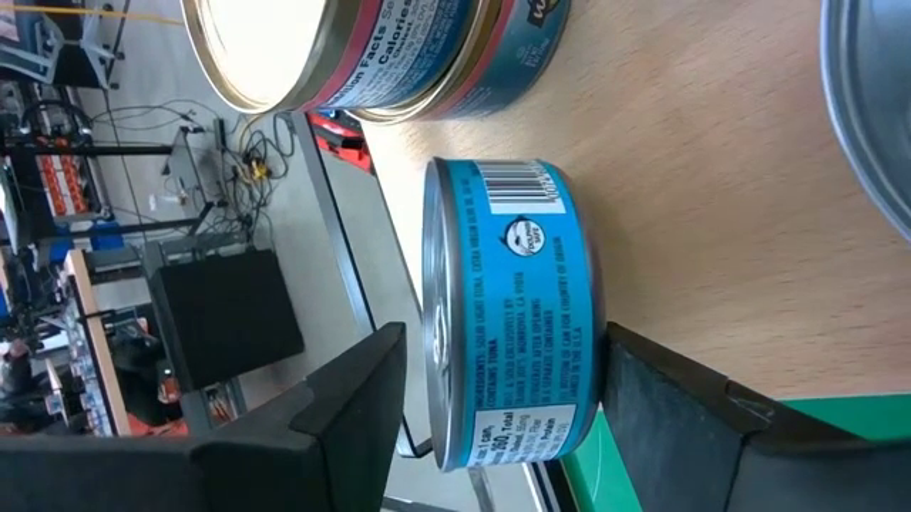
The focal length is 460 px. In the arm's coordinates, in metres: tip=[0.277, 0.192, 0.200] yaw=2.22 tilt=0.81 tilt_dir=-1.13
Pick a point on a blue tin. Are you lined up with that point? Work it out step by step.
Blue tin: pixel (514, 313)
Spot straight below the gripper: (502, 340)
Gap right in the image ~ 0.011 m
Gap up in the image ~ 0.011 m
Image right, in the arm's axes = (cos(yaw), sin(yaw)) = (cos(2.22), sin(2.22)) = (-0.605, 0.797)
Image up, in the arm's axes = (-sin(yaw), cos(yaw)) = (-0.797, -0.605)
Move = gap right * image right + gap up * image up = 0.011 * (-0.605, 0.797) + 0.011 * (-0.797, -0.605) = (-0.015, 0.002) m
Goal = tip + move = (0.277, 0.192) + (-0.015, 0.002) = (0.262, 0.194) m
Length of the move = sqrt((-0.015)**2 + 0.002**2) = 0.015 m
Lined up (within 0.02 m)? 0.015 < 0.02, so yes
